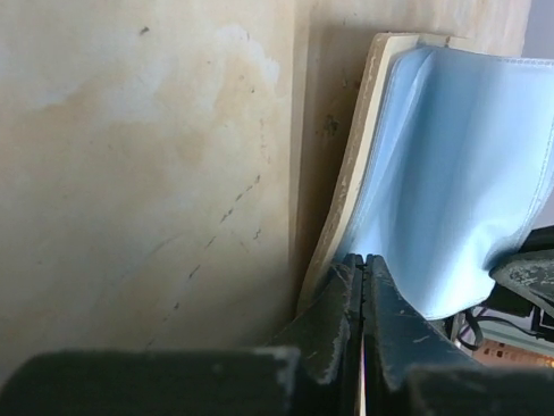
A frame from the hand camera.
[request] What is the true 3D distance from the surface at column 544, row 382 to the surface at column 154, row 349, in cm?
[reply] 6.6
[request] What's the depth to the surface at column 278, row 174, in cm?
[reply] 10.5
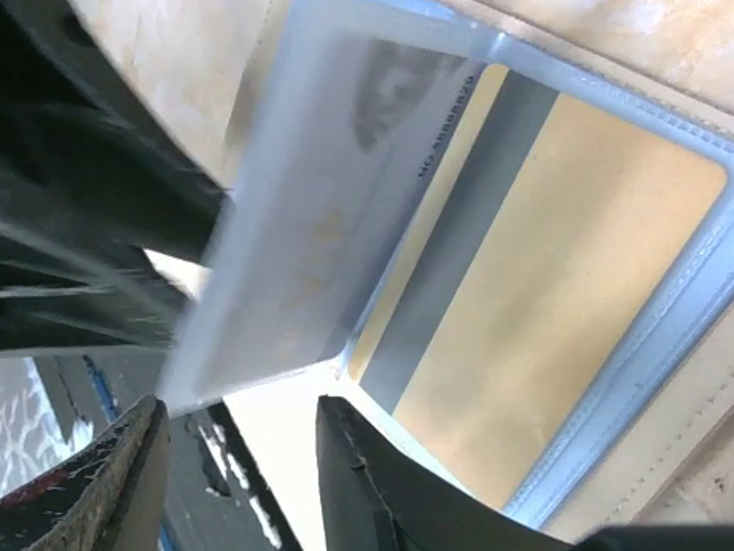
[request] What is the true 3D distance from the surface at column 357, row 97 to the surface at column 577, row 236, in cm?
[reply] 5.4
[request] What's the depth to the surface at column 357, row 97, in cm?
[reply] 13.5
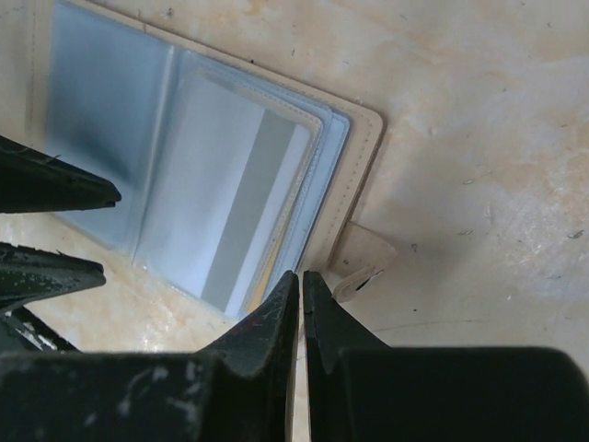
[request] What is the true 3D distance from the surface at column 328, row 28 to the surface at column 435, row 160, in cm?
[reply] 5.8
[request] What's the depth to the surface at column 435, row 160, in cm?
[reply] 13.1
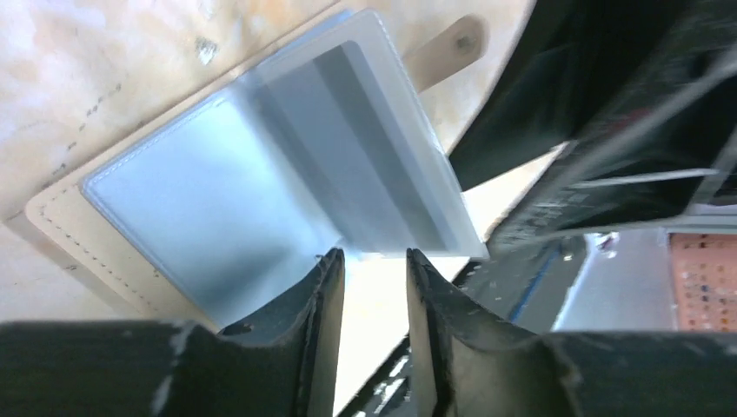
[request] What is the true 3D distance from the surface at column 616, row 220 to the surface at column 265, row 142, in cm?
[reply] 14.0
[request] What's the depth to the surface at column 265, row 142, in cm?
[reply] 14.8
